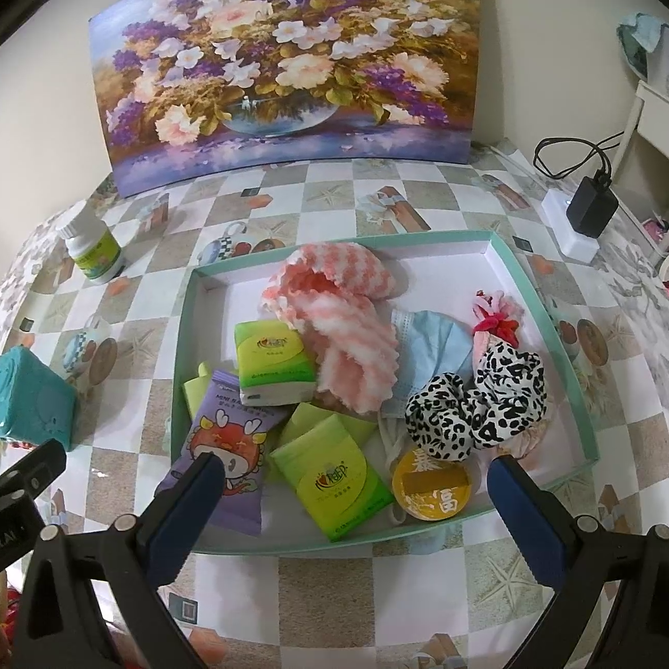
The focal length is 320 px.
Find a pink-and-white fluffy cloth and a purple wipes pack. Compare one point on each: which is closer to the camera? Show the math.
Pink-and-white fluffy cloth: pixel (322, 291), depth ≈ 20.9 cm
Purple wipes pack: pixel (231, 430), depth ≈ 17.4 cm
Depths: 17.4 < 20.9
Answer: purple wipes pack
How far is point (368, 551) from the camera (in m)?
0.177
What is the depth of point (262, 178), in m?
0.369
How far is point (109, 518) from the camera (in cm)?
17.7
